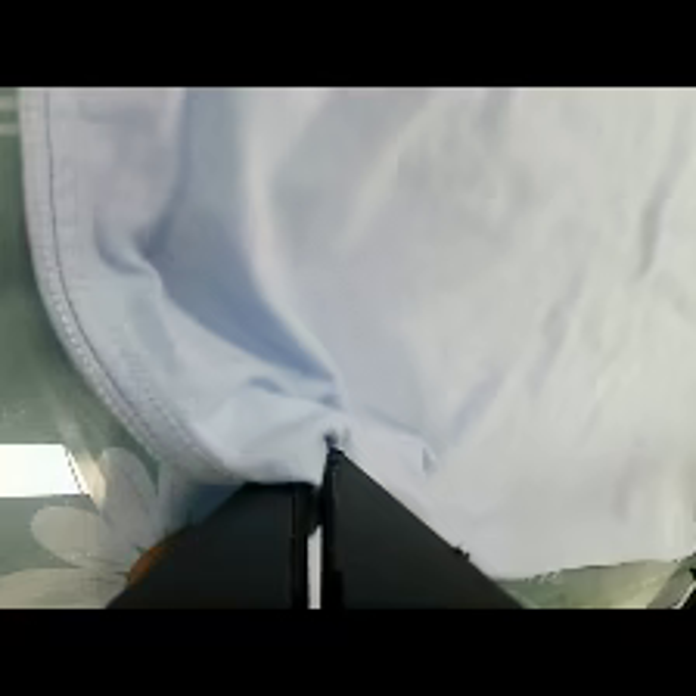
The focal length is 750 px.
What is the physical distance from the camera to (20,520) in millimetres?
173
